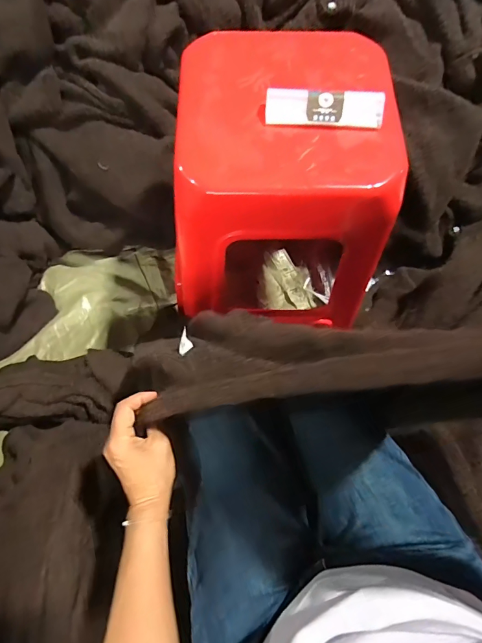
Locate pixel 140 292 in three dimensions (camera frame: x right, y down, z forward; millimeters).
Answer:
(-252, -74, 960)

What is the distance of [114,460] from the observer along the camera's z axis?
0.412m

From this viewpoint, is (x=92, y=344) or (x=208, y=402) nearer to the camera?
(x=208, y=402)

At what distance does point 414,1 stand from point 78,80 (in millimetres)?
693

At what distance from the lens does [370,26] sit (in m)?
0.762

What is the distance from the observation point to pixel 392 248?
0.928 m

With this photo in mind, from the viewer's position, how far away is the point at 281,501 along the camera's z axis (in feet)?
1.472

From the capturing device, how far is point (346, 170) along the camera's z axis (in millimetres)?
508

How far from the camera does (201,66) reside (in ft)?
1.800

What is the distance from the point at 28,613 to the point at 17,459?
0.974 feet

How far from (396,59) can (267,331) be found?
2.439 feet

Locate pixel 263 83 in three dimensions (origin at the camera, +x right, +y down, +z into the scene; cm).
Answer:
(3.3, -34.3, 55.1)

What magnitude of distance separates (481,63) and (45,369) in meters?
1.071

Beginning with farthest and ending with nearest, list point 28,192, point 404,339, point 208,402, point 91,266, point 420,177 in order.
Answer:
point 91,266, point 28,192, point 420,177, point 208,402, point 404,339

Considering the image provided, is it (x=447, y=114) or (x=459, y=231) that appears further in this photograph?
(x=459, y=231)

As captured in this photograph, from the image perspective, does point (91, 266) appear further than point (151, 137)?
Yes

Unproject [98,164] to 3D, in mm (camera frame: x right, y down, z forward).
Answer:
(-308, -339, 825)

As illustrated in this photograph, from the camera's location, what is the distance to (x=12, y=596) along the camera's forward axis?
51.9 cm

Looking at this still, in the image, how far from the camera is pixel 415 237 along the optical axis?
0.861 metres

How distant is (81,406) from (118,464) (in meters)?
0.401

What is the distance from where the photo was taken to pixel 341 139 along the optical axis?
0.507m

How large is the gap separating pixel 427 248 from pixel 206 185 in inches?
25.60

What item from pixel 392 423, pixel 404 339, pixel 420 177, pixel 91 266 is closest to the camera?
pixel 404 339
